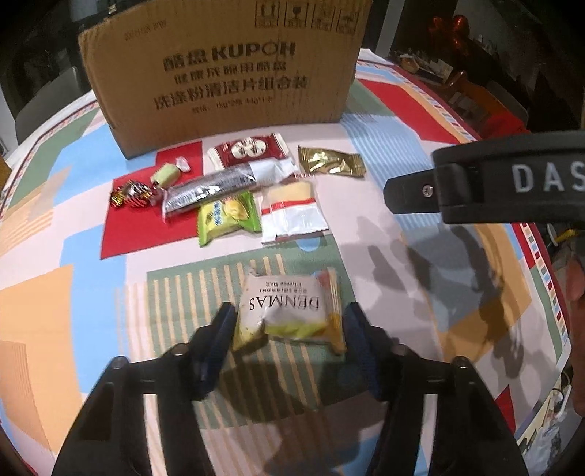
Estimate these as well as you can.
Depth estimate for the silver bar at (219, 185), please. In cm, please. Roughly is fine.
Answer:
approx. 15 cm
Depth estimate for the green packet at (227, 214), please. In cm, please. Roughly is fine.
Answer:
approx. 14 cm
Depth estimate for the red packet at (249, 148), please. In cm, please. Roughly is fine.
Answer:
approx. 16 cm
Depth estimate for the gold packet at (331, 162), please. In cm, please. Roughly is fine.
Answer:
approx. 18 cm
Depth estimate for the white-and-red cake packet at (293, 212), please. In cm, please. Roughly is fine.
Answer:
approx. 14 cm
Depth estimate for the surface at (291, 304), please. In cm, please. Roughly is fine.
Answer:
approx. 10 cm
